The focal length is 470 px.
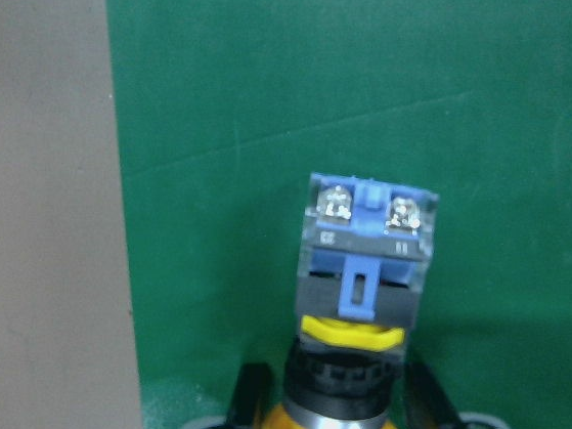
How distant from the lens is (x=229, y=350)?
0.461 ft

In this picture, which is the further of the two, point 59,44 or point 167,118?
point 59,44

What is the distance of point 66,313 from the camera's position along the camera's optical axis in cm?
21.7

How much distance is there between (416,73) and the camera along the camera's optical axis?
12.5cm

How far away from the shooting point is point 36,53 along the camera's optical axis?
0.199 metres

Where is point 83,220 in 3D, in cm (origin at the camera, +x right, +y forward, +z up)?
(-8.8, 21.0, -0.3)

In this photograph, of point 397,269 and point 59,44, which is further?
point 59,44

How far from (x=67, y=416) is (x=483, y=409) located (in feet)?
0.614

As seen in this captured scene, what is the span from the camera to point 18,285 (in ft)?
0.708

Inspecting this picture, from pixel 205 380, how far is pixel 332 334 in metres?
0.047

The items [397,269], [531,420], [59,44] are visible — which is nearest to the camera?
[397,269]

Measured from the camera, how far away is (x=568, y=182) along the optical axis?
12.8cm

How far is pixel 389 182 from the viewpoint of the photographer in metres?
0.130

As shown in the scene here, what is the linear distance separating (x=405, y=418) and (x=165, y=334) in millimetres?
80

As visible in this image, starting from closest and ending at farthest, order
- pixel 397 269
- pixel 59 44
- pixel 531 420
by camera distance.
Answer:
pixel 397 269
pixel 531 420
pixel 59 44

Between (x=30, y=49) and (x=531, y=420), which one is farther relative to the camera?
(x=30, y=49)

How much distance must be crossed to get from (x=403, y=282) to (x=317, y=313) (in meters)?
0.023

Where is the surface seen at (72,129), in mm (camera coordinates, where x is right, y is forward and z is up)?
(-90, 203, 36)

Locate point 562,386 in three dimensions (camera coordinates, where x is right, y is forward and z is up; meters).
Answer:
(0.083, 0.138, -0.052)

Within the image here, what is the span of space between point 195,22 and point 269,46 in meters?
0.020

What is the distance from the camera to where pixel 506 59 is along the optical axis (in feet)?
0.405

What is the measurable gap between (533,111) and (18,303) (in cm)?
21.9

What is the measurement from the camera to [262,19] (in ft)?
0.409
